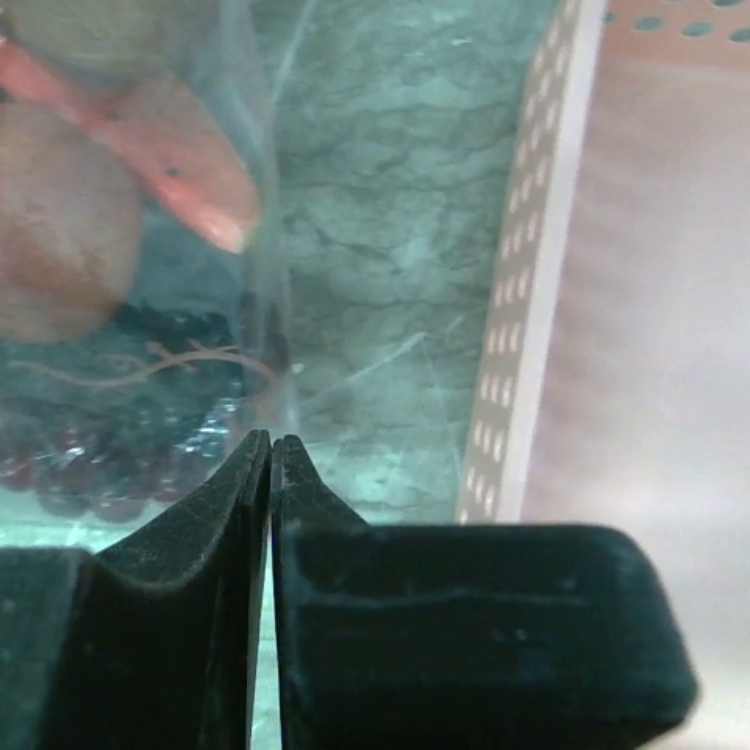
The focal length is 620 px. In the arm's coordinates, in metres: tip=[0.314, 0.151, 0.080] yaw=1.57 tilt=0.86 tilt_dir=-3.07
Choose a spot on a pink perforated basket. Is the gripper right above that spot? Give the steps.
Pink perforated basket: pixel (630, 413)
Where the gripper would land: (305, 413)
Gap right in the image ≈ 0.115 m
Gap up in the image ≈ 0.000 m
Image right, in the arm's axes = (cos(yaw), sin(yaw)) = (cos(1.57), sin(1.57)) = (0.001, 1.000)
Image up, in the arm's axes = (-sin(yaw), cos(yaw)) = (-1.000, 0.001)
Move = gap right × image right + gap up × image up = 0.115 × (0.001, 1.000) + 0.000 × (-1.000, 0.001) = (0.000, 0.115) m
Target = tip + move = (0.314, 0.151) + (0.000, 0.115) = (0.314, 0.266) m
Length of the move = √(0.000² + 0.115²) = 0.115 m
Lined up (within 0.02 m)? 0.115 ≥ 0.02, so no
